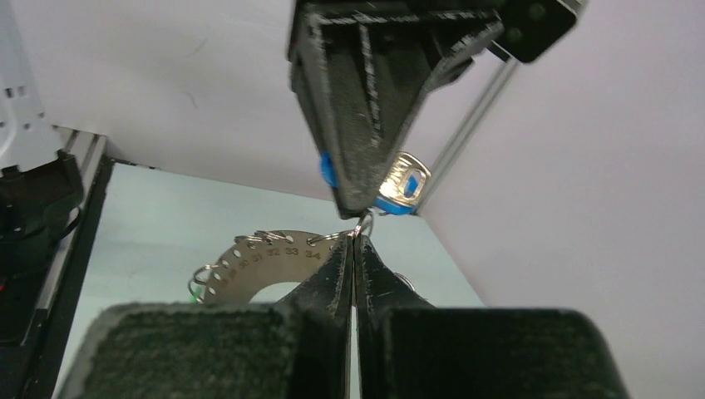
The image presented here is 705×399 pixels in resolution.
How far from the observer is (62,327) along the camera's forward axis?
37.4 cm

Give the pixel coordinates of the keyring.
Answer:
(258,259)

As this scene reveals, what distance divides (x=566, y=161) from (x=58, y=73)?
889mm

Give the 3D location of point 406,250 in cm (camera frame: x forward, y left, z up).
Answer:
(79.6, -11.4, -11.0)

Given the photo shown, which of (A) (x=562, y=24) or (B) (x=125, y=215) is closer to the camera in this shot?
(A) (x=562, y=24)

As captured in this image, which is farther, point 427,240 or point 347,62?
point 427,240

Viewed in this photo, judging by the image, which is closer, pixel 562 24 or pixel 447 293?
pixel 562 24

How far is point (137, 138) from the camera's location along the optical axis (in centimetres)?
65.8

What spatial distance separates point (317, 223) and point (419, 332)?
0.697m

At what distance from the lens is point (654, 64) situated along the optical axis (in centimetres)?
58.2

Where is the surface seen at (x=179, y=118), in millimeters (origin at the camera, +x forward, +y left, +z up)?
(662, 328, 154)

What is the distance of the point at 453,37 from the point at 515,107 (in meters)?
0.705

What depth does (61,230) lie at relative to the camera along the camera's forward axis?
1.427 feet

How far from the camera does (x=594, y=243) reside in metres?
0.614

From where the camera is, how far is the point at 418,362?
0.103ft

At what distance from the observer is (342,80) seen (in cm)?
15.4

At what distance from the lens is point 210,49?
1.993 feet

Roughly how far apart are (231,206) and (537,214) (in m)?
0.591
